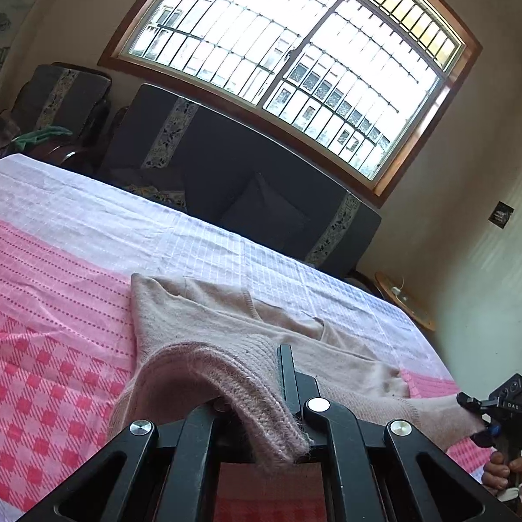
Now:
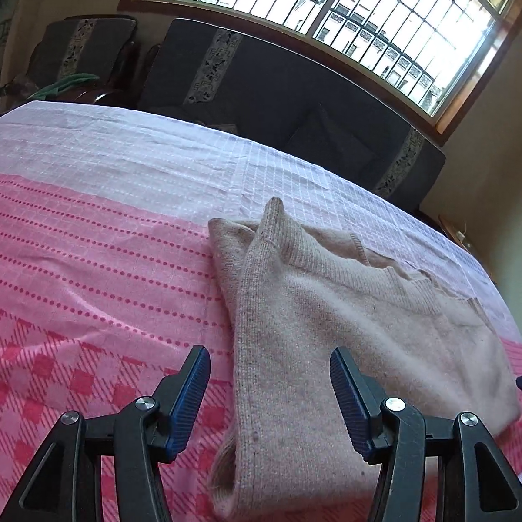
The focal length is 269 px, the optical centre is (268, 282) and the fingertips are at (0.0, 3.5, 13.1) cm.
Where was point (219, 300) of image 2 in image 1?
[131, 325]
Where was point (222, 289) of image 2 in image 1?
[133, 317]
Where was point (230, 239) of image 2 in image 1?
[142, 286]
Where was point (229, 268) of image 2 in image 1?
[138, 303]
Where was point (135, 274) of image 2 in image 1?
[82, 303]
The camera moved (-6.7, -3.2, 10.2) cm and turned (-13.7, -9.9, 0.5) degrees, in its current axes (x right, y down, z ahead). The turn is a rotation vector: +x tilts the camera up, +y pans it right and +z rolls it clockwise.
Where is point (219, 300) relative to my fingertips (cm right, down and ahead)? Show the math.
In image 1: (131, 325)
Lens distortion: too large to triangulate
Depth ≈ 19.0 cm
Right of the camera = (x − centre x) × depth ÷ focal length = (219 − 268) × 19.0 ÷ 269 = -3.5 cm
Down from the camera = (y − centre y) × depth ÷ focal length = (300 − 282) × 19.0 ÷ 269 = 1.3 cm
Offset = (right, down, depth) − fingertips = (-3.5, 1.3, 19.0) − (0.0, 3.5, 13.1) = (-3.5, -2.2, 5.9) cm
Between the fingers? no
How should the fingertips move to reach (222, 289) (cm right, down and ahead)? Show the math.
In image 1: (133, 317)
Lens distortion: too large to triangulate
Depth ≈ 18.3 cm
Right of the camera = (x − centre x) × depth ÷ focal length = (222 − 268) × 18.3 ÷ 269 = -3.1 cm
Down from the camera = (y − centre y) × depth ÷ focal length = (289 − 282) × 18.3 ÷ 269 = 0.5 cm
Offset = (right, down, depth) − fingertips = (-3.1, 0.5, 18.3) − (0.0, 3.5, 13.1) = (-3.1, -3.0, 5.2) cm
Between the fingers? no
